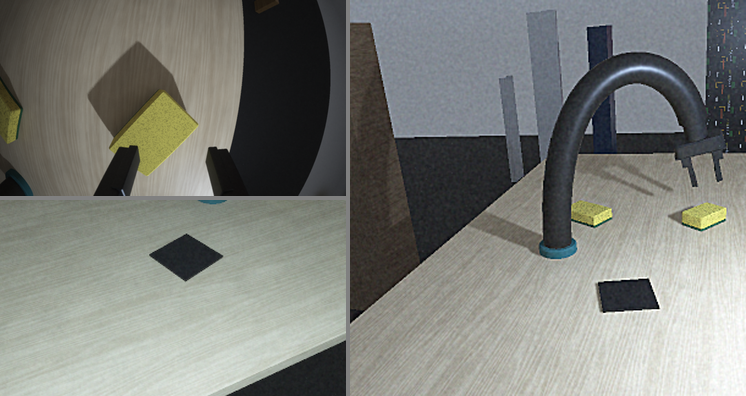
Q1. Is the gripper pointing at the sponge at [155, 131] tightly enough, meaning within 10 millimetres? Answer in JSON.
A1. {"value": false}

Q2. Depth of the sponge at [155, 131] from the viewer (millimeters)? Answer in JSON.
A2. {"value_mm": 148}

